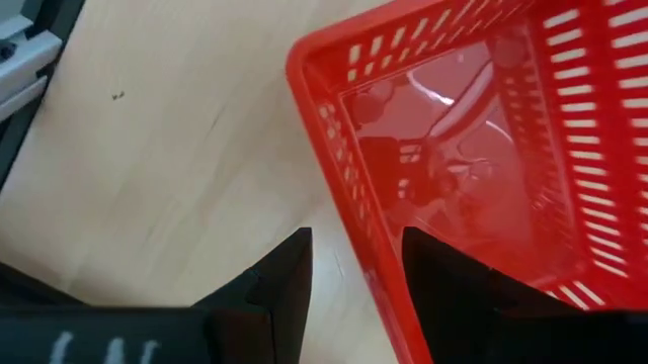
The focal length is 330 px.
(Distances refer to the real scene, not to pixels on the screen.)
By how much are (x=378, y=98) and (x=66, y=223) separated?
0.154 meters

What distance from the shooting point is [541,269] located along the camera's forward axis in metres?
0.159

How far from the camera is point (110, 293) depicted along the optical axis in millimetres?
162

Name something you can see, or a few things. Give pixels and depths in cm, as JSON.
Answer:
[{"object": "red basket", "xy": [457, 173], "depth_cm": 14.7}]

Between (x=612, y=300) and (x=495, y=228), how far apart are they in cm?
5.3

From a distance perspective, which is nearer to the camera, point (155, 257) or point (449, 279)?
point (449, 279)

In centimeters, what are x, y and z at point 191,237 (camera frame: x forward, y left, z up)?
(15.6, 6.3, -2.4)

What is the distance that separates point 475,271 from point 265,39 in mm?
119

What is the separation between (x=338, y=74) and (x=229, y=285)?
0.248ft

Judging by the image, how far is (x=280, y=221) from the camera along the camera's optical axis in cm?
15.6

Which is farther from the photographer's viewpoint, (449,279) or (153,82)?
(153,82)

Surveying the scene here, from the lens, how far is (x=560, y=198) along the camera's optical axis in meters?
0.150

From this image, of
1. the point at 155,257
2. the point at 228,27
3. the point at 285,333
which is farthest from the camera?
the point at 155,257

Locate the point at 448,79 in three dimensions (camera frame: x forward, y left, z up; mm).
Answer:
(137, -51, 44)

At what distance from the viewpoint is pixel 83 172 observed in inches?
5.82

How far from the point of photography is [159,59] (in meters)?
0.138

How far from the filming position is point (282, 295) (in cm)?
6.3

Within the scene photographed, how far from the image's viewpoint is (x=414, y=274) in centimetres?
9.4
